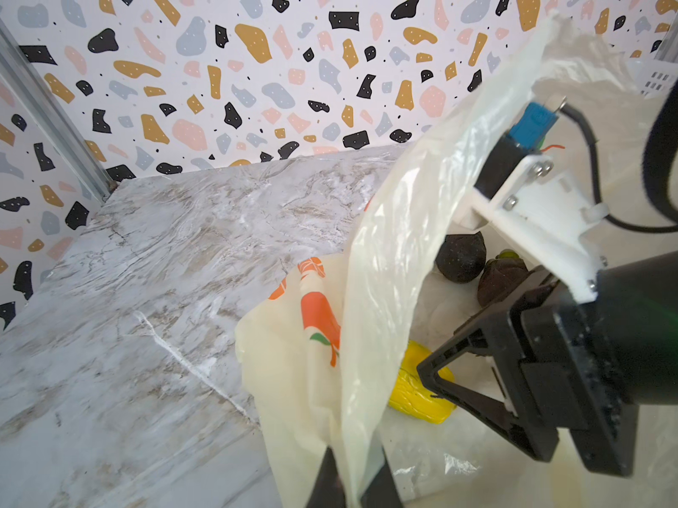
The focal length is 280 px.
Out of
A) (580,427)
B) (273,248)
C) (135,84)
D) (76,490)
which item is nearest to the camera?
(580,427)

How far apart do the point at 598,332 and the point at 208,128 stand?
65.6 cm

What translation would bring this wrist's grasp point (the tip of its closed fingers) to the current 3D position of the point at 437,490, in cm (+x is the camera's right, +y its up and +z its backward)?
(6.7, -10.8, -10.5)

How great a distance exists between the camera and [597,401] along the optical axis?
97 millimetres

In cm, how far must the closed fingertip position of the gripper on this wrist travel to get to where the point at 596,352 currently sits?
10.3

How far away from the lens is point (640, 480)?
0.183m

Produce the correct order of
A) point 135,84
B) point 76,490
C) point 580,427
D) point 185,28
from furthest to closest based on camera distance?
point 135,84 → point 185,28 → point 76,490 → point 580,427

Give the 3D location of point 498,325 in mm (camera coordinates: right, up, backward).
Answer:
(70, -30, -119)

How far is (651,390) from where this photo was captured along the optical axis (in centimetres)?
9.8

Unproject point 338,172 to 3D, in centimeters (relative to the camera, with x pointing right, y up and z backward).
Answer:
(0.0, 14.2, -54.6)

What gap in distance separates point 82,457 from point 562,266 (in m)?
0.374

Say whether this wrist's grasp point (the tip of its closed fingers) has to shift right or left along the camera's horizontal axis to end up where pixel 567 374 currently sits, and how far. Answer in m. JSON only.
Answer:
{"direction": "right", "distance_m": 0.081}

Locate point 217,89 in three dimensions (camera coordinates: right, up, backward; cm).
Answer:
(-22.0, 27.9, -55.2)

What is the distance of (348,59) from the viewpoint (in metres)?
0.544

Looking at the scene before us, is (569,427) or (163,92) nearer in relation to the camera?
(569,427)

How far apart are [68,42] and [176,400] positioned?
1.825ft

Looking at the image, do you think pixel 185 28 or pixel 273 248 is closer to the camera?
pixel 273 248

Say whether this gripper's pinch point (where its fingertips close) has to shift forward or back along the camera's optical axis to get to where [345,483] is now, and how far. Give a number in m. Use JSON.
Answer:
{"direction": "back", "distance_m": 0.027}

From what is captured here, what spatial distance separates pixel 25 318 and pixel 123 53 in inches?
15.92

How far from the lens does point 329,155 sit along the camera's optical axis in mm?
599

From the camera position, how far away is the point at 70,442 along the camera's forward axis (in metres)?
0.257

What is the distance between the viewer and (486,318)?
12.4 cm

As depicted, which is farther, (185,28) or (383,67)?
(383,67)

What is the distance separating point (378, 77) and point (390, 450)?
0.583 meters

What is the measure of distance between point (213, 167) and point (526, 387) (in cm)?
66.7

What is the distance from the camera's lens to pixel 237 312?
13.27 inches

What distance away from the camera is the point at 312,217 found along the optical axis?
0.452m
